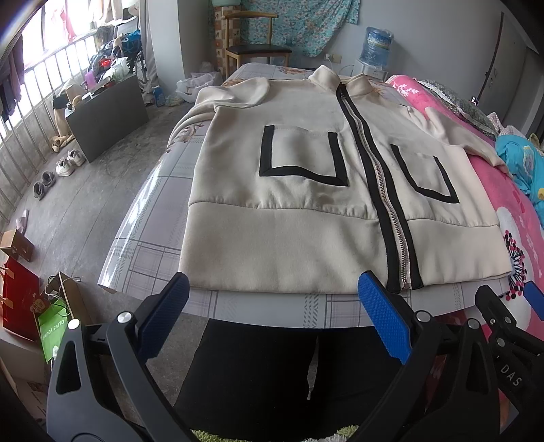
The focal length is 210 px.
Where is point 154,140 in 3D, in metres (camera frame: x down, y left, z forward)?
(-0.474, 0.740, 1.088)

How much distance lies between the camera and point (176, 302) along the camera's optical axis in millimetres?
88

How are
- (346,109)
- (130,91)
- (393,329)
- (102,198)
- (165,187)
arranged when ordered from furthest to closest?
(130,91) → (102,198) → (346,109) → (165,187) → (393,329)

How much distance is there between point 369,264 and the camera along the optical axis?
0.19 metres

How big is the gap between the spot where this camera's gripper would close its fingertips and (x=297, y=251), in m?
0.07

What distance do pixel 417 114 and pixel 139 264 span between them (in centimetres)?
67.2

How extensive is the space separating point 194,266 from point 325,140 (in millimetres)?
265

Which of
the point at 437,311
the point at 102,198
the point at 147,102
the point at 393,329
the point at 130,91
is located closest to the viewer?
the point at 393,329

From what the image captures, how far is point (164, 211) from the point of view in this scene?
0.22 meters

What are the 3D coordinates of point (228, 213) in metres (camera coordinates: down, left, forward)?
(-0.004, 0.047, 0.216)

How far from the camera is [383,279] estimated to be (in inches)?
7.18

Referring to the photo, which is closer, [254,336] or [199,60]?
[254,336]

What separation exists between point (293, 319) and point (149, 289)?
141mm

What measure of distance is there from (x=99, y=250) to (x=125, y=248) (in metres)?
0.77

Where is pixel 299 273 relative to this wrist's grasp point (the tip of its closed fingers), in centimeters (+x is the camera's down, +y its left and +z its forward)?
(1.7, -2.3, 5.4)

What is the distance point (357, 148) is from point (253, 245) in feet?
0.76

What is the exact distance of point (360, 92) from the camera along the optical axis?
443 mm

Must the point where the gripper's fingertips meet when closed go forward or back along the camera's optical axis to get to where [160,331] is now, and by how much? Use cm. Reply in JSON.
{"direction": "back", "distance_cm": 6.3}

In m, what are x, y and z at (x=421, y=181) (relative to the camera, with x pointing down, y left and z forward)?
(-0.057, -0.241, 0.277)

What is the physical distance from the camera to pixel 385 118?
15.86 inches

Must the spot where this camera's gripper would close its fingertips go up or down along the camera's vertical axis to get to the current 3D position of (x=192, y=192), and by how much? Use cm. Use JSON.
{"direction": "up", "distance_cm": 6.2}

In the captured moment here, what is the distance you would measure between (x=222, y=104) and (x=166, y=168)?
17.2 cm

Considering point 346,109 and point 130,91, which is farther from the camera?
point 130,91

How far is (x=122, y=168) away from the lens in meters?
0.94

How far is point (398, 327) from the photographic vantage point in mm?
63

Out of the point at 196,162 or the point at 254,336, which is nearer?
the point at 254,336

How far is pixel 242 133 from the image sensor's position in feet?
1.01
